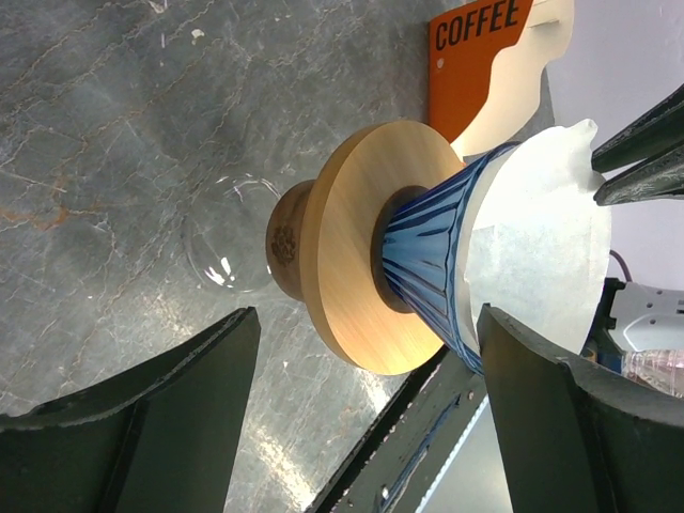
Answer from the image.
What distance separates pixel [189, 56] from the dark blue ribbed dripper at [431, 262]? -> roughly 21.3cm
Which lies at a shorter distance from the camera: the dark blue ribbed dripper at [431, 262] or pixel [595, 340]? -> the dark blue ribbed dripper at [431, 262]
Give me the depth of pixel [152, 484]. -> roughly 7.8cm
